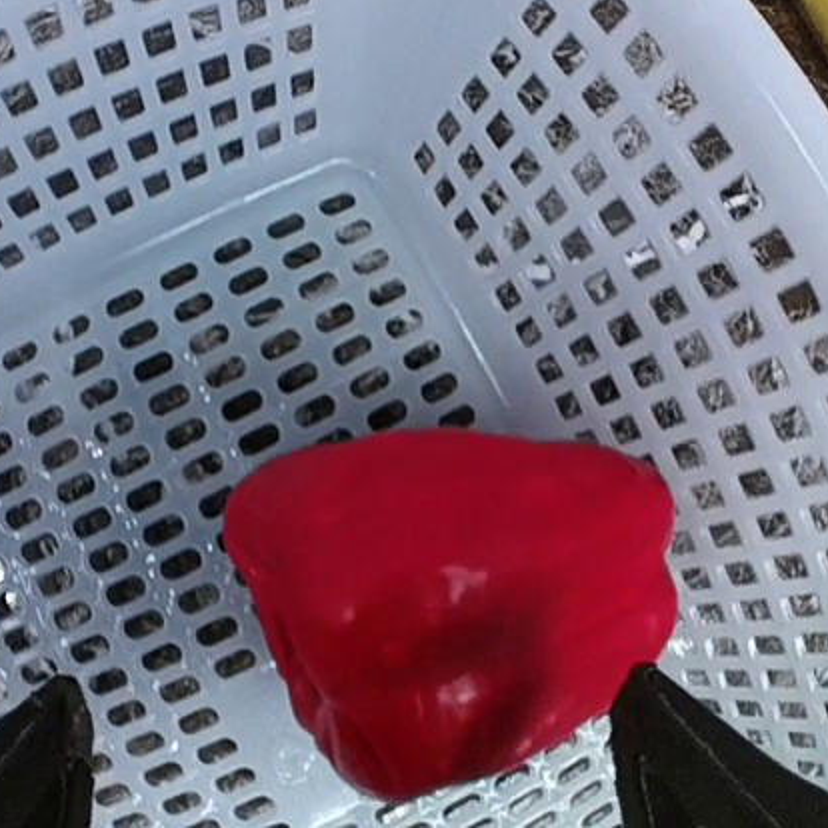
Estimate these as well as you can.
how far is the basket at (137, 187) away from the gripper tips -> 127 millimeters
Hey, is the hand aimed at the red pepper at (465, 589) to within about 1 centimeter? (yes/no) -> No
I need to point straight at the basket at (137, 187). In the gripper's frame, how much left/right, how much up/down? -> Left by 53 millimeters, then up by 58 millimeters
